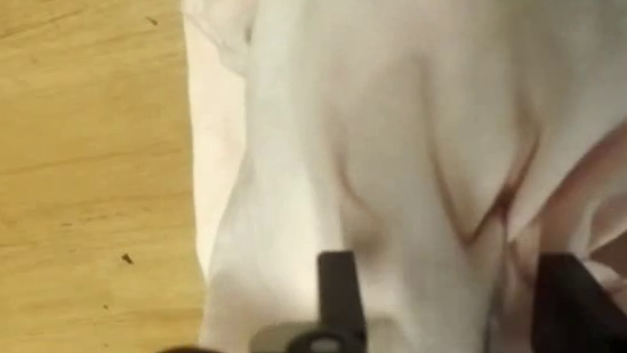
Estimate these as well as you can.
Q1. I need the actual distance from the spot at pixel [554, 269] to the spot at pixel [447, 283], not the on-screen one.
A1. Approximately 21 millimetres.

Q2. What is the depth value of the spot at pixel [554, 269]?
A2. Approximately 160 millimetres.

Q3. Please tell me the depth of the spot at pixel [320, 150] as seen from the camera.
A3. Approximately 186 millimetres.

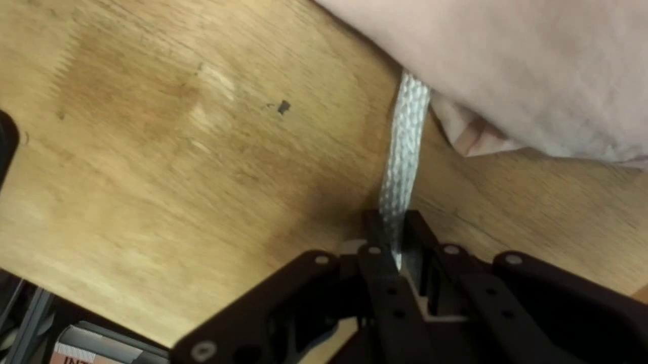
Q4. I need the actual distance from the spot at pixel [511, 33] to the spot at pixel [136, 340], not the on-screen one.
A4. Approximately 724 millimetres.

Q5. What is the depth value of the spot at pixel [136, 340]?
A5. Approximately 645 millimetres.

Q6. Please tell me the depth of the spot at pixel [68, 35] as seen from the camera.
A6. Approximately 160 millimetres.

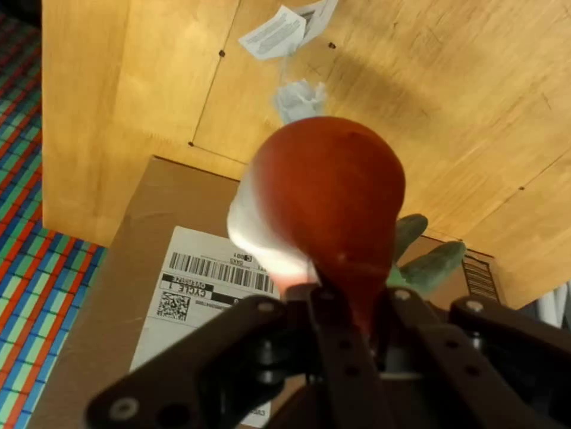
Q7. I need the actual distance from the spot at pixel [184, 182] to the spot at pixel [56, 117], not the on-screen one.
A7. Approximately 140 millimetres.

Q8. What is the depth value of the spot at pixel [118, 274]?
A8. Approximately 345 millimetres.

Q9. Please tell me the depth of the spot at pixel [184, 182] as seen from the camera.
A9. Approximately 431 millimetres.

